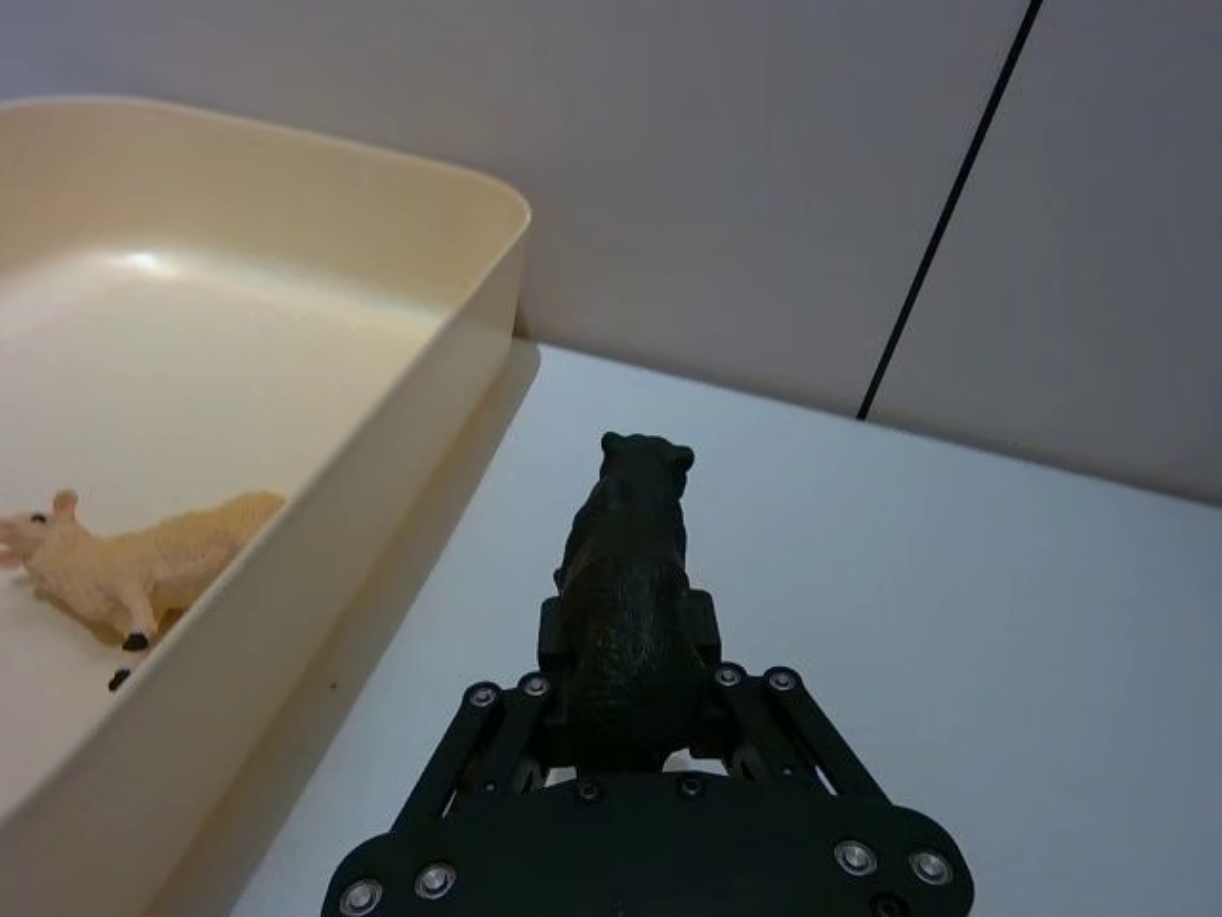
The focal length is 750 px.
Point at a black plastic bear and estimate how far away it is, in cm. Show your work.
Position in the image: (621, 577)
Opposite edges: (561, 604), (683, 598)
Span in pixels = √((683 - 561)² + (604 - 598)²) = 122 px
Real span ≈ 2.5 cm
Distance = focal length · real span / span in pixels = 750 · 2.5 / 122 = 15.4 cm
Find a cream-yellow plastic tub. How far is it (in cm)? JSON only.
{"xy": [243, 306], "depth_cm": 38.2}
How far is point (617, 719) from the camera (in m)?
0.14
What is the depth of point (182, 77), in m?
0.36
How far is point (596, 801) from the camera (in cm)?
11.1
